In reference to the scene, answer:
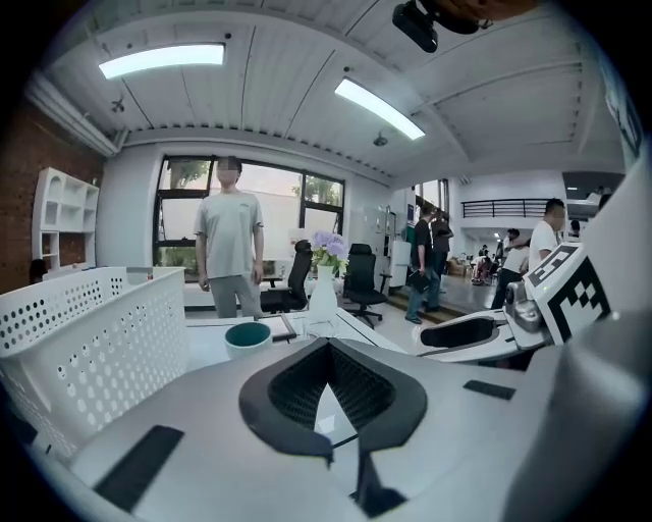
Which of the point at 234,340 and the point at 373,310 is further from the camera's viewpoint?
the point at 373,310

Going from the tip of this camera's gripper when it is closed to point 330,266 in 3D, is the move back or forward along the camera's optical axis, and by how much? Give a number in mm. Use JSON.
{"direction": "forward", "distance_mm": 404}

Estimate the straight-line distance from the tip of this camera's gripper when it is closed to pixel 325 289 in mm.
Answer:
418

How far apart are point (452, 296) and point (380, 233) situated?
222.2cm

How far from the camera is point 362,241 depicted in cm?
271.7

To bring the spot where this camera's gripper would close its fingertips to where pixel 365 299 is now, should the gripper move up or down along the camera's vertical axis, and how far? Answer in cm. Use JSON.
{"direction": "down", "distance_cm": 40.1}

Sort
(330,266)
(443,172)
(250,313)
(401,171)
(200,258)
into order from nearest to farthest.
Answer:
1. (330,266)
2. (200,258)
3. (250,313)
4. (443,172)
5. (401,171)

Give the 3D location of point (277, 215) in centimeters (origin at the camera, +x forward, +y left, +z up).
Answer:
(270.4, 87.5, 89.2)

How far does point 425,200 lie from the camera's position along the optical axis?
474.7 centimetres

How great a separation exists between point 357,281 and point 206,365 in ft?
6.976

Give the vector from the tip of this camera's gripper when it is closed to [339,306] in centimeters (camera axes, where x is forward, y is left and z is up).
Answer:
(247.9, -24.5, -67.9)

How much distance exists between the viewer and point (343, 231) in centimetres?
322.0

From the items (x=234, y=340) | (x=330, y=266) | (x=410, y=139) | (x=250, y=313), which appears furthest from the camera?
(x=410, y=139)

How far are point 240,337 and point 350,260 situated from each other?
2.145 m

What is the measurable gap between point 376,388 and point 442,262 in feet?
11.324

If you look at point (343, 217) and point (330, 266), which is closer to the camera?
point (330, 266)

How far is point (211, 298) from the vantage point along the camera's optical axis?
205.9cm

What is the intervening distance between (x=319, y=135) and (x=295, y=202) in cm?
126.2

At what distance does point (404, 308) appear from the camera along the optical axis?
8.441 feet

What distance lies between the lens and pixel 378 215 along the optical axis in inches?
110.32

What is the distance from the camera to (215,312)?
2.055 meters

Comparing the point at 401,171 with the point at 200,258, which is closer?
the point at 200,258

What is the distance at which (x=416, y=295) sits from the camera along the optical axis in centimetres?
211.0

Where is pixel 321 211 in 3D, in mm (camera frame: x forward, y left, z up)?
(3097, 76, 1088)

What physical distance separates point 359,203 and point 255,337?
3.303 metres

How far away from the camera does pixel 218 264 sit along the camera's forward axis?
97.6 cm

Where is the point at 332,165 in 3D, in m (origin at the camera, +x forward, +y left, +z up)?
(2.719, -0.148, 1.928)
